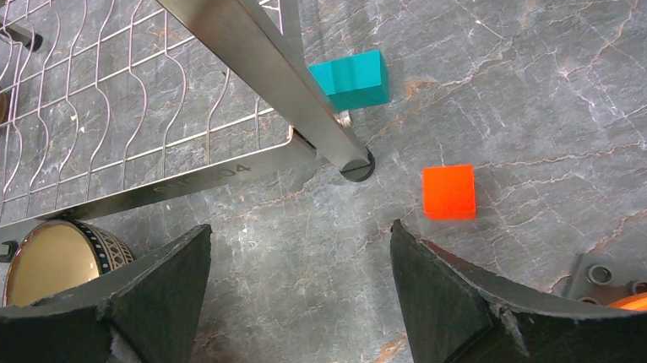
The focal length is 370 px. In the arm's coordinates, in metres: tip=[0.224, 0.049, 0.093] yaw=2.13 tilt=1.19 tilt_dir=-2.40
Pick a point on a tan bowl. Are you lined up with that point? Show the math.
Tan bowl: at (67, 252)
Spot straight below the gripper: (360, 250)
Offset right in the picture ≈ -0.190 m
Offset up in the picture ≈ 0.001 m
Picture right, in the arm's axes = (cos(yaw), sin(yaw)) = (cos(2.13), sin(2.13)) = (-0.531, 0.848)
Picture up, in the arm's axes = (-sin(yaw), cos(yaw)) = (-0.848, -0.531)
Move = offset right × picture right + offset up × picture up = -0.190 × (-0.531, 0.848) + 0.001 × (-0.848, -0.531) = (0.100, -0.162) m
Target = tip + move = (0.224, 0.049) + (0.100, -0.162) = (0.324, -0.113) m
Length of the move = √(0.100² + (-0.162)²) = 0.190 m
Lined up (within 0.02 m)? 0.190 ≥ 0.02, so no
